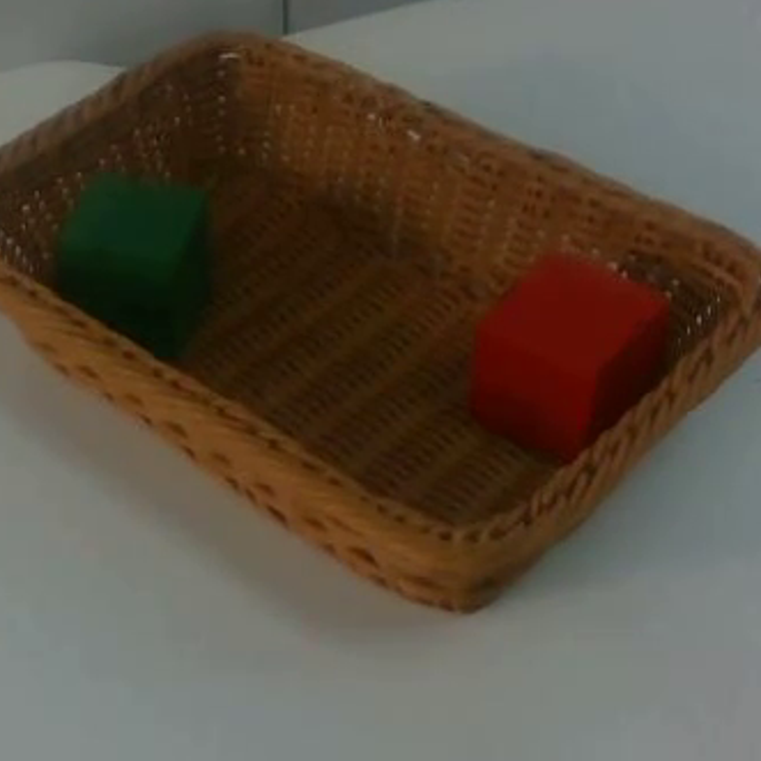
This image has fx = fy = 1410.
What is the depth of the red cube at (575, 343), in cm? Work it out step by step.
Real size ≈ 7.1 cm
Endpoints: (491, 428), (636, 283)
Apparent size = √((636 - 491)² + (428 - 283)²) = 205 px
Depth = focal length × real size / apparent size = 1410 × 7.1 / 205 = 48.8 cm
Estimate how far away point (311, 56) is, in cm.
61.2
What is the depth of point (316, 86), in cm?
60.4
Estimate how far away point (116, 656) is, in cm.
49.1
